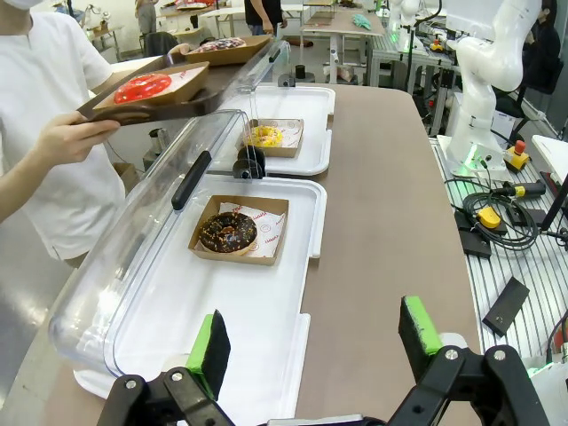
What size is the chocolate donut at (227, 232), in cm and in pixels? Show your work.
Real size ≈ 9.3 cm
Edges: (200, 229), (256, 236)
Size in the image = √((256 − 200)² + (236 − 229)²) = 56 px
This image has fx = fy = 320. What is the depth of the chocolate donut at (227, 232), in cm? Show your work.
Depth = focal length × real size / size in the image = 320 × 9.3 / 56 = 53.1 cm
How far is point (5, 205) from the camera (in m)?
0.38
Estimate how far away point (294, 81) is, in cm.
96.9
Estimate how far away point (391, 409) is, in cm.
32.9
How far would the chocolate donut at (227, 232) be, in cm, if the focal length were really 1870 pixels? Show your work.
Depth = focal length × real size / size in the image = 1870 × 9.3 / 56 = 310.6 cm
